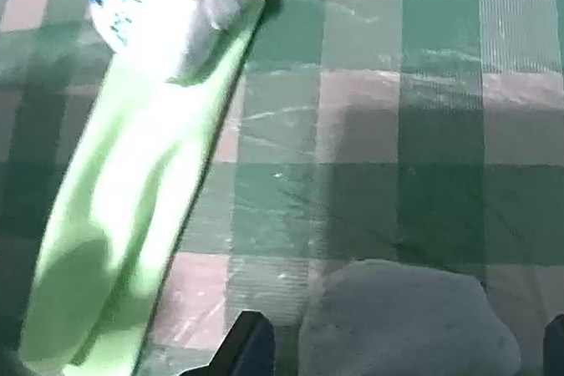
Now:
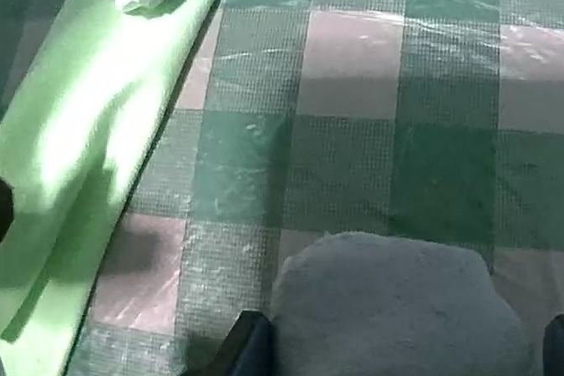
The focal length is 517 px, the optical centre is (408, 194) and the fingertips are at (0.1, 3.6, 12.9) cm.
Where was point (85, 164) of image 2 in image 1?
[139, 212]
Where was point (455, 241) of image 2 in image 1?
[453, 261]
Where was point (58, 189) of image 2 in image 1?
[117, 234]
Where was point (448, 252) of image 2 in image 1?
[448, 272]
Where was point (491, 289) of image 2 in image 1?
[485, 301]
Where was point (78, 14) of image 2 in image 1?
[122, 84]
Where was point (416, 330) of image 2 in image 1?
[424, 338]
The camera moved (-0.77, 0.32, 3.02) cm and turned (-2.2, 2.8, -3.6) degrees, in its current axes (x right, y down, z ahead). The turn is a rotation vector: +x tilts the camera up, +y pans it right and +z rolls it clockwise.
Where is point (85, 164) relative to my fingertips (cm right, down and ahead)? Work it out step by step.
Match in image 1: (139, 212)
Lens distortion: too large to triangulate
Depth by eye ≈ 13.2 cm
Right of the camera ≈ -9.6 cm
Down from the camera ≈ -0.9 cm
From the fingertips = (right, down, depth) - fingertips = (-9.6, -0.9, 13.2) - (0.1, 3.6, 12.9) = (-9.7, -4.5, 0.3) cm
Is that point where the fingertips would close? no
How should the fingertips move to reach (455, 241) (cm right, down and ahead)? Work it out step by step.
Match in image 1: (453, 261)
Lens distortion: small
With the camera's turn undone = (453, 261) rotated by (2.2, -2.8, 3.6) degrees = (424, 243)
Shift in x = 424 - 455 = -31 px
Pixels from centre = 424 - 408 = 16 px
Depth = (focal length × move right - pixels from centre × move ahead) / shift = (517 × (-0.77) - 16 × 3.02) / (-31) = (-398.09 - 48.32) / (-31) = -446.41 / (-31) = 14.4 cm
Right of the camera = (x - centre x) × depth / focal length = (455 - 408) × 14.4 / 517 = 1.3 cm
Down from the camera = (y - centre y) × depth / focal length = (241 - 194) × 14.4 / 517 = 1.3 cm
From the fingertips = (right, down, depth) - fingertips = (1.3, 1.3, 14.4) - (0.1, 3.6, 12.9) = (1.2, -2.3, 1.5) cm
Is that point where the fingertips would close? no
